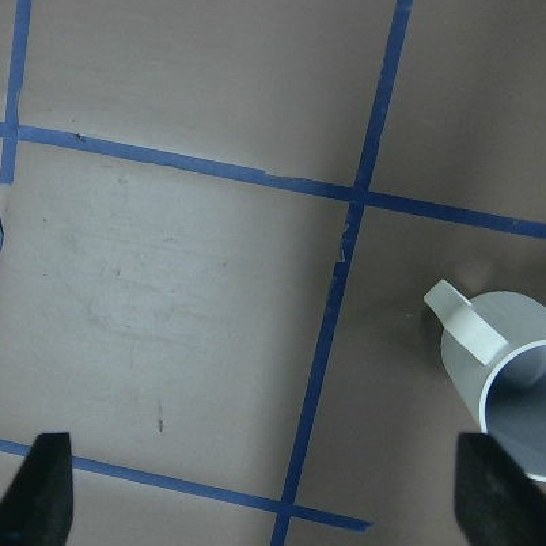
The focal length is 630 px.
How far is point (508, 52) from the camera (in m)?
0.394
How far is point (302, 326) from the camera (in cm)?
44.0
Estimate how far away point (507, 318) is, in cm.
37.1
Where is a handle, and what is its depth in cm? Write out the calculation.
Location: (465, 325)
Opposite edges: (450, 335), (474, 311)
Span in the image = √((474 - 450)² + (335 - 311)²) = 34 px
Physical span ≈ 1.9 cm
Distance from the camera = focal length · physical span / span in the image = 630 · 1.9 / 34 = 35.2 cm
